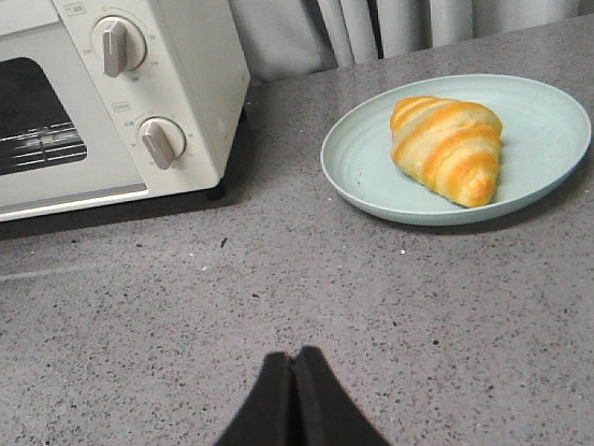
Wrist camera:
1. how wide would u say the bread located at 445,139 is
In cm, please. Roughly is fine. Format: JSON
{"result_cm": 8}
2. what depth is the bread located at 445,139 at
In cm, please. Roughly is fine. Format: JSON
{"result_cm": 38}
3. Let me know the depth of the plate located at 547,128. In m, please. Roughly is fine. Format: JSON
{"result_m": 0.42}
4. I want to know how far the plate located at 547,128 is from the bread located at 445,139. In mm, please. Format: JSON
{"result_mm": 99}
